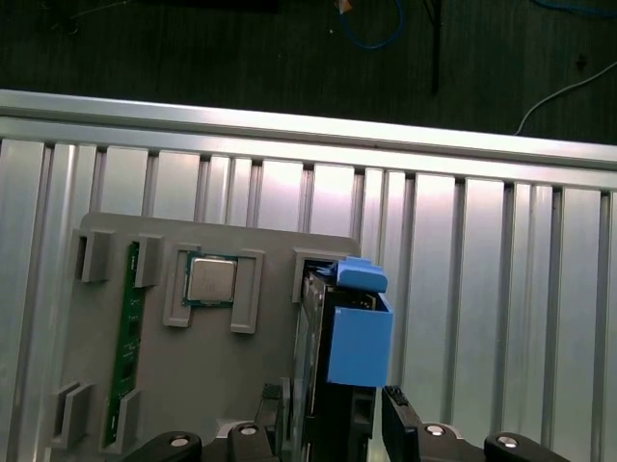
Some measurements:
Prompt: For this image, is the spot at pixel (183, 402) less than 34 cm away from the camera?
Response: yes

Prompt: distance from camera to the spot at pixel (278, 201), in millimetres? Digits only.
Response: 290

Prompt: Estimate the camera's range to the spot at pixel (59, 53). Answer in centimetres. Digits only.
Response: 110.4

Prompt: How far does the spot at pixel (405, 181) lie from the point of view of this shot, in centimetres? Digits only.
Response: 29.8

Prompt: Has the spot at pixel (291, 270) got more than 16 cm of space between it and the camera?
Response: yes

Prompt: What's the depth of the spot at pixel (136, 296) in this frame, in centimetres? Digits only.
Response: 26.1

